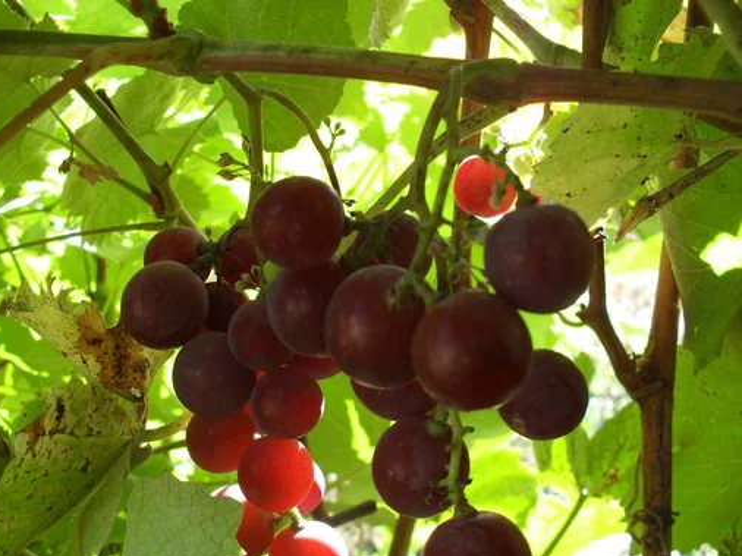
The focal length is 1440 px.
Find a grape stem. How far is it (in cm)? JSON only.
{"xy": [310, 131], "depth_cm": 31.0}
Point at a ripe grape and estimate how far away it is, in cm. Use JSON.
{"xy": [472, 351], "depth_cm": 22.9}
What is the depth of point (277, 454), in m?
0.320
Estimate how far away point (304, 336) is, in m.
0.271
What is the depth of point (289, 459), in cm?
32.1
